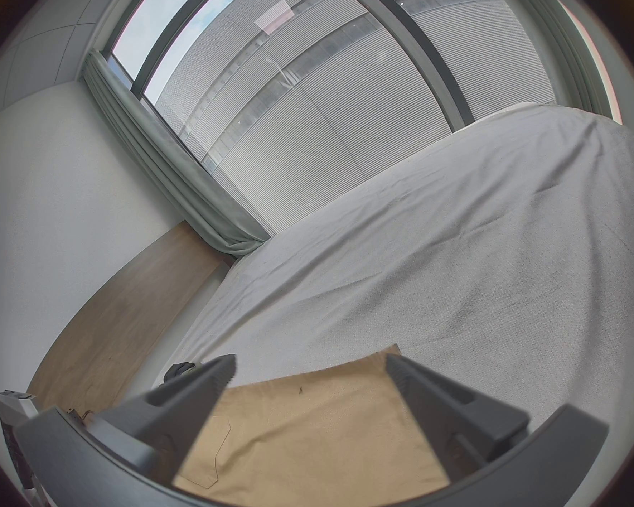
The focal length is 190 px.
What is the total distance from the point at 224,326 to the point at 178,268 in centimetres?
67.8

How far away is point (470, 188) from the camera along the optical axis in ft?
1.008

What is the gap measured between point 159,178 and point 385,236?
135.4 centimetres

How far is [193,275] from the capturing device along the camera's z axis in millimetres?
993

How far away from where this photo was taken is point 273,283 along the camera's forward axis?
56.2cm

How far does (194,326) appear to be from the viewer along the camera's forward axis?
74.4cm

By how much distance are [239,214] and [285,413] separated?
113.7 centimetres

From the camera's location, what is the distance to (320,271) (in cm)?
43.6

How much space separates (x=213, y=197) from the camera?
3.348ft

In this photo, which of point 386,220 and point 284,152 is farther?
point 284,152

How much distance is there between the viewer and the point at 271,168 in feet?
3.382

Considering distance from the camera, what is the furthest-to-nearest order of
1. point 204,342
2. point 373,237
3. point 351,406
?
point 204,342 → point 373,237 → point 351,406

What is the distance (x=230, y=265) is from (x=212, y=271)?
0.197m

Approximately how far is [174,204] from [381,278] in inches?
51.61

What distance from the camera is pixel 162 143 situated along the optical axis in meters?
0.830

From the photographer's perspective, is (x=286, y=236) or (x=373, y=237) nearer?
(x=373, y=237)

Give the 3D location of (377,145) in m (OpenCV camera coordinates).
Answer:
(0.316, -0.561, 0.870)

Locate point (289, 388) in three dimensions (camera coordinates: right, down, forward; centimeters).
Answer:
(-3.6, 17.7, 20.8)

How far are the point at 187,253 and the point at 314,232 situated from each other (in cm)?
86.4

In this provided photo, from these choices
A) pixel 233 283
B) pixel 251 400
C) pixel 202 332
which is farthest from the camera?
pixel 233 283

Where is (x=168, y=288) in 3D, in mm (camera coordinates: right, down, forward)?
(-824, 187, 842)

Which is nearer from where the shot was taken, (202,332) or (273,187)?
(202,332)

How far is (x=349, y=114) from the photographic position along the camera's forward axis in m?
0.813
